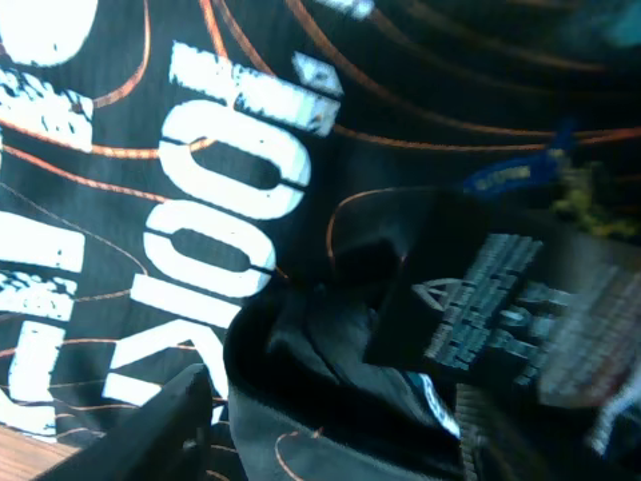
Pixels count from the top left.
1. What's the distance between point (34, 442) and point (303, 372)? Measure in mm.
154 millimetres
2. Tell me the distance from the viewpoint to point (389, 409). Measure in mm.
95 millimetres
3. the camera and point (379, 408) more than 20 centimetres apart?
no
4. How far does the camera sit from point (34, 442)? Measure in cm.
18.3 centimetres
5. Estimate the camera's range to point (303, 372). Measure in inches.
3.9 inches
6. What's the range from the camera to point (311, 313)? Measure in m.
0.097 metres
